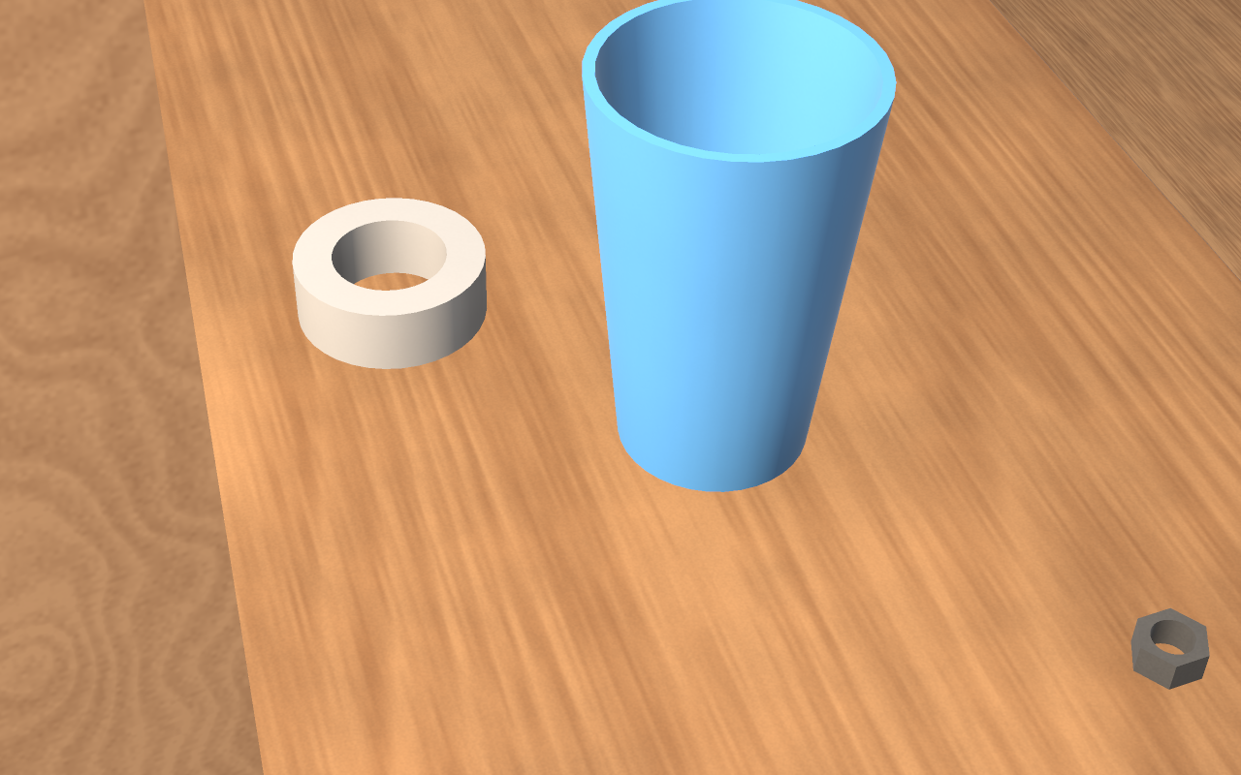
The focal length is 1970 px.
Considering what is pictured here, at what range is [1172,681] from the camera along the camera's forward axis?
45.9 cm

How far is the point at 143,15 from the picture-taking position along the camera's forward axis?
0.284 metres

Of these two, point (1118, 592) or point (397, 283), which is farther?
point (397, 283)

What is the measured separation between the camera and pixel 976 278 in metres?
0.577

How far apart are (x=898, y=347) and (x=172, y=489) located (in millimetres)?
264

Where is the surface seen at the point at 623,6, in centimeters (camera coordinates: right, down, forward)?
(0.1, -13.4, 68.8)

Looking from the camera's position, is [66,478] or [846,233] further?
[846,233]

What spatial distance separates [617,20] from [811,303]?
82 mm

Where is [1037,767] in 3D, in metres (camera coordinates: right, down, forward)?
(0.094, 0.086, 0.444)

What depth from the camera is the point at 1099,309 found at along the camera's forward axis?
22.35 inches

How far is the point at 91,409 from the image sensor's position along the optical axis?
32.3cm

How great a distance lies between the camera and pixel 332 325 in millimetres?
535

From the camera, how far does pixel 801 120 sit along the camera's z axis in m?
0.490

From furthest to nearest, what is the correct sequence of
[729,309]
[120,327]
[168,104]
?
[168,104] > [729,309] > [120,327]

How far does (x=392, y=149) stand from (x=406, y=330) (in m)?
0.106

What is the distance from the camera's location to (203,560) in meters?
0.356

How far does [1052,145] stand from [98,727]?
1.245 ft

